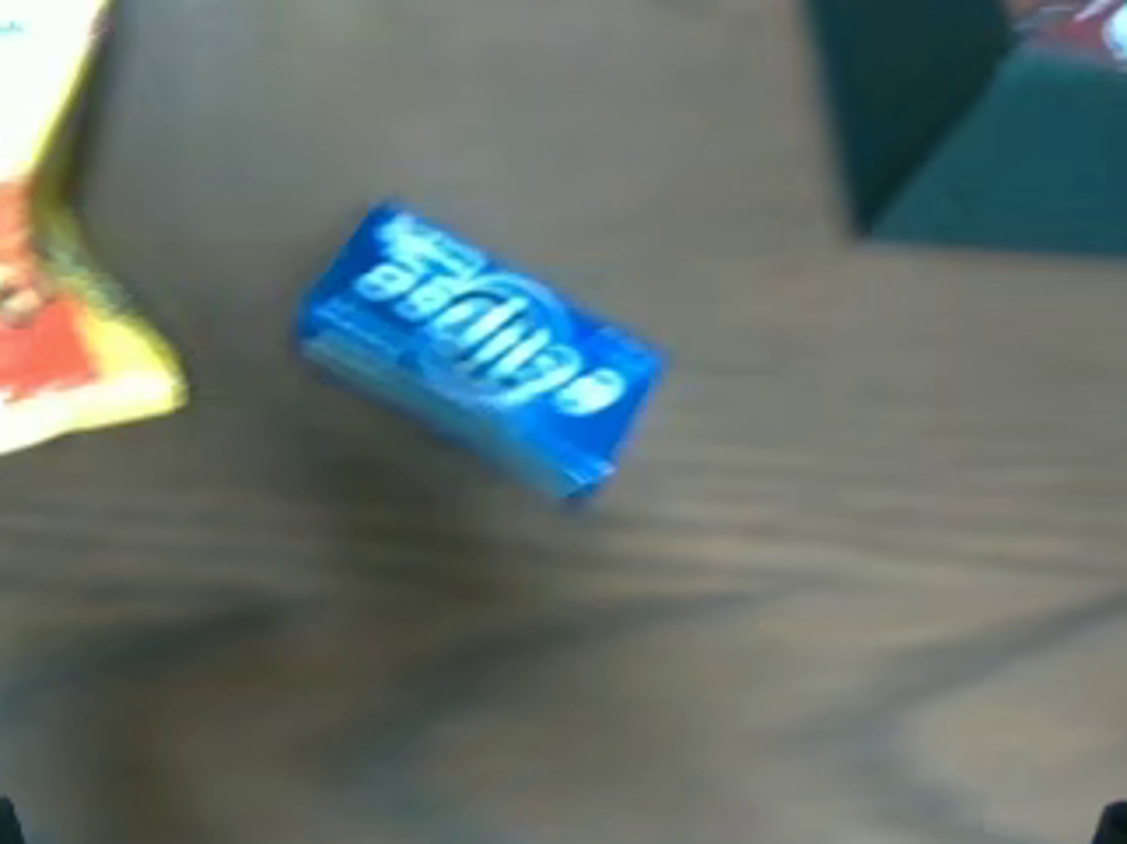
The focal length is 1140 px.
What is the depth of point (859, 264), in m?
0.314
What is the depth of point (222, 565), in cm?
24.5
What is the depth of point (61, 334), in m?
0.229
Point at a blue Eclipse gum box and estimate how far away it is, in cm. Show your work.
Position in the image: (432, 327)
Endpoints: (331, 269), (627, 434)
Size in the image = √((627 − 331)² + (434 − 269)²) = 339 px
Actual size ≈ 7.5 cm
Depth = focal length × actual size ÷ size in the image = 1140 × 7.5 ÷ 339 = 25.2 cm
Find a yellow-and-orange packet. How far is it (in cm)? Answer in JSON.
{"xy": [12, 362], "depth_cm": 22.8}
